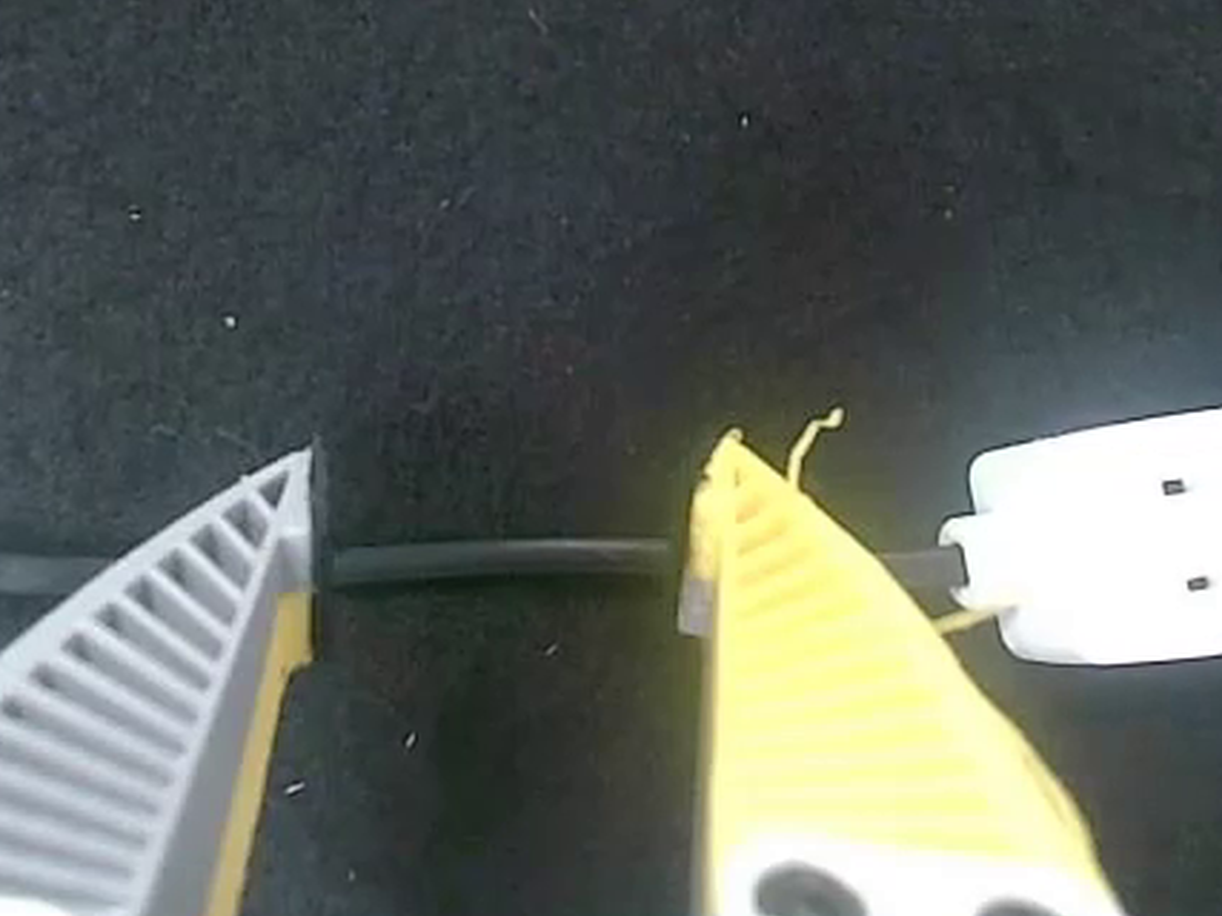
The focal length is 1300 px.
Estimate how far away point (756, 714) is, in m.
0.10
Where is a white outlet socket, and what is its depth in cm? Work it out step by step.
Position in the image: (1189, 548)
Edges: (1151, 419), (1188, 660)
Size in the image = sqrt((1188 - 1151)^2 + (660 - 419)^2) = 244 px
True size ≈ 3.0 cm
Depth = focal length * true size / size in the image = 1300 * 3.0 / 244 = 16.0 cm
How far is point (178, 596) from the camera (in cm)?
10.7
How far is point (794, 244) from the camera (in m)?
0.19
